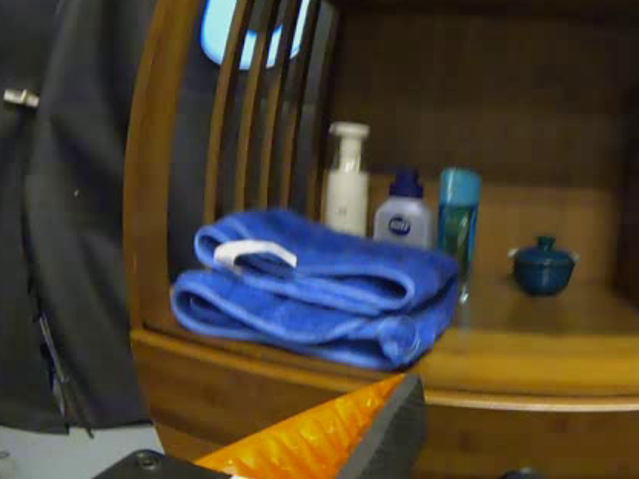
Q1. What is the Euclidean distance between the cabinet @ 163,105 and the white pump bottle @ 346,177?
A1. About 0.224 metres.

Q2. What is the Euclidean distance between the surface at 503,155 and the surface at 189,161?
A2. About 0.723 metres.

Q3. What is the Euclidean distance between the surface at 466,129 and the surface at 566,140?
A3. About 0.124 metres.

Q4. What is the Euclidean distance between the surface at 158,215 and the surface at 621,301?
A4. About 0.431 metres.

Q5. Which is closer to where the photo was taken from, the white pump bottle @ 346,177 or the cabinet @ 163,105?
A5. The cabinet sits closer.

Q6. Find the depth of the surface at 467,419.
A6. Roughly 0.264 metres.

